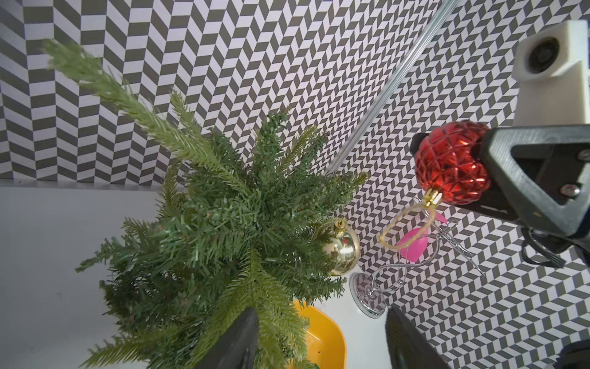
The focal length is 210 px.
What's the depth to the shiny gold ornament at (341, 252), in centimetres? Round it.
22 cm
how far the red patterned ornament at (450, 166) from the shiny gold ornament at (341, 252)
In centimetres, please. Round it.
12 cm
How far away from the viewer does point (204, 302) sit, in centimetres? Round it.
16 cm
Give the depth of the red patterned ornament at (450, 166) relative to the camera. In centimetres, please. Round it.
13 cm
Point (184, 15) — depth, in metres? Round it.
0.35 m
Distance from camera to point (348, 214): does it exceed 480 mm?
yes
